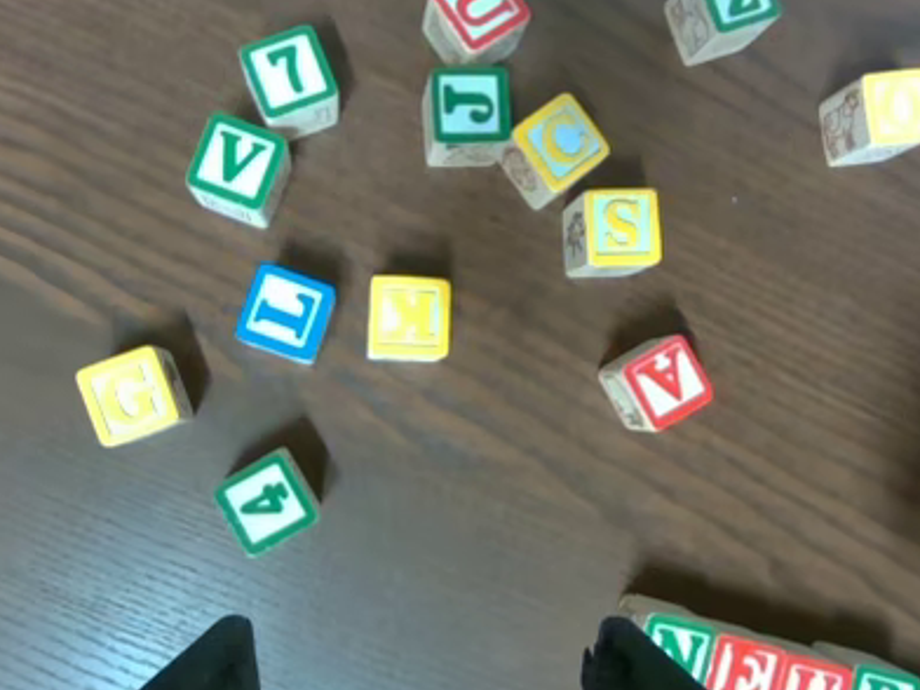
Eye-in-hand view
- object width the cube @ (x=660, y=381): 4.0 centimeters
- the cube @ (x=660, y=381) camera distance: 29.9 centimeters
